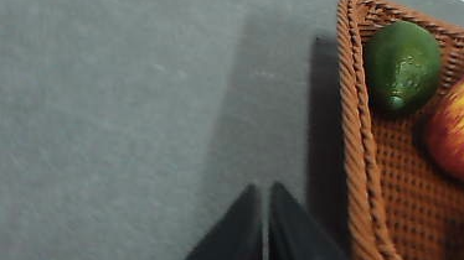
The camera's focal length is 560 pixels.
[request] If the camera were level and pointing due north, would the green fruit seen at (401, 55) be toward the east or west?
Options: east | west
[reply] east
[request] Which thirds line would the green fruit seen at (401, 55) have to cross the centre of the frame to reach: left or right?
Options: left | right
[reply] left
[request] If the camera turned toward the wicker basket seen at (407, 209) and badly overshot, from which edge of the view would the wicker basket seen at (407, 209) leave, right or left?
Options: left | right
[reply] left
